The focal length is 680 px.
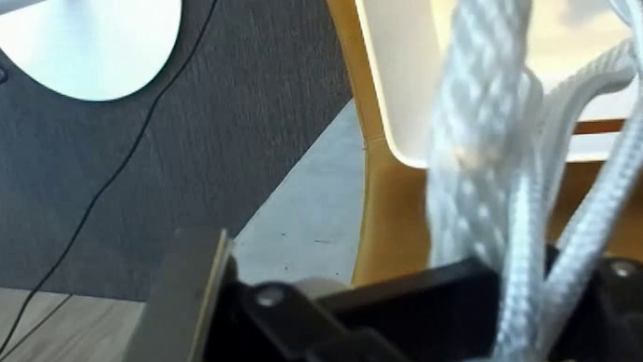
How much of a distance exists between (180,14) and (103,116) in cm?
38.1

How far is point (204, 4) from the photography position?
1527mm

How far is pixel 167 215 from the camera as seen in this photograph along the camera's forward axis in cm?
184.4

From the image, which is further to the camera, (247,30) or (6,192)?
(6,192)

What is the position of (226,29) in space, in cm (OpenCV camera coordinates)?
(-21.1, -34.0, 153.7)

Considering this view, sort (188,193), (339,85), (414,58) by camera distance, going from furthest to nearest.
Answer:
(188,193) → (339,85) → (414,58)

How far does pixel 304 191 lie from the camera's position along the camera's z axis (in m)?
1.053

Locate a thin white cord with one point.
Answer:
[612,188]

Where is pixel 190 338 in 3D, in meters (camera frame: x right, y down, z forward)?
(-0.020, 0.024, 0.107)

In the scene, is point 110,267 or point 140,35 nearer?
point 140,35

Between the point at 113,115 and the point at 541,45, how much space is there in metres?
1.347

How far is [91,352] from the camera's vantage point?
191.2 cm

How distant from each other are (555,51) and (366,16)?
216 mm

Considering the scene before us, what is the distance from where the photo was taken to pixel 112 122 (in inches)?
69.52

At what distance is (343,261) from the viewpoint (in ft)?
2.893

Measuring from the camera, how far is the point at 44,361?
75.52 inches

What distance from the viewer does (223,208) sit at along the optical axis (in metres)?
1.770

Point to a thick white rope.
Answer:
[482, 79]

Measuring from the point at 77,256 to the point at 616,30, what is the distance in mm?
1765
